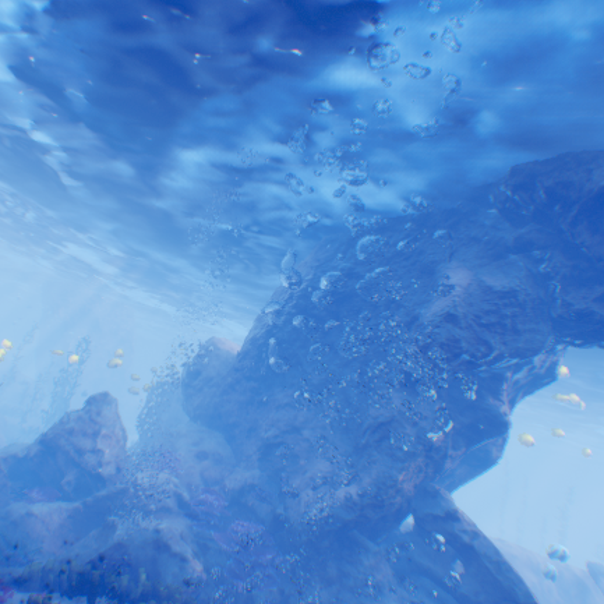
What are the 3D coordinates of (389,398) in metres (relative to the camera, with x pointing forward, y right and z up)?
(12.63, 2.31, -2.63)

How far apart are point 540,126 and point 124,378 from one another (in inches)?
1832

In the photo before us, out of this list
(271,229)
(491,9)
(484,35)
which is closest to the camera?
(491,9)

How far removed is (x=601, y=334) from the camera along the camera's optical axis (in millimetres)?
10887

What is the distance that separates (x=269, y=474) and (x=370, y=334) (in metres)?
5.56

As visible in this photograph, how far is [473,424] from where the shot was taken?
515 inches

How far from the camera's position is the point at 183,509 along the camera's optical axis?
43.5 feet

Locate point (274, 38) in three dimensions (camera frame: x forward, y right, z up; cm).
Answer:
(828, -56, 491)

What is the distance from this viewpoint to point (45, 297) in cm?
4639

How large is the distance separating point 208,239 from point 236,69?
11428 mm

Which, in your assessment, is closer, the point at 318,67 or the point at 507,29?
the point at 507,29

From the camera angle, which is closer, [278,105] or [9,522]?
[278,105]

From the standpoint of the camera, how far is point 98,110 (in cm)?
1185

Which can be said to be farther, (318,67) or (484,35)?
(318,67)

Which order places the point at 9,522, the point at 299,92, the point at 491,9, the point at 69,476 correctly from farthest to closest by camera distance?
the point at 69,476
the point at 9,522
the point at 299,92
the point at 491,9

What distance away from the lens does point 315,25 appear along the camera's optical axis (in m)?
7.85

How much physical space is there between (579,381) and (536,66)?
997 inches

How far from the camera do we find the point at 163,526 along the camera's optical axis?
1076cm

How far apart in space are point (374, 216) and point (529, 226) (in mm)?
4378

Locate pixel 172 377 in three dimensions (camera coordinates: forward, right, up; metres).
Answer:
(23.45, -7.10, -4.08)

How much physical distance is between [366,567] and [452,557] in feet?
8.20

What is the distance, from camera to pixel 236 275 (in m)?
24.9

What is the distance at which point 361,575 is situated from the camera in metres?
11.7
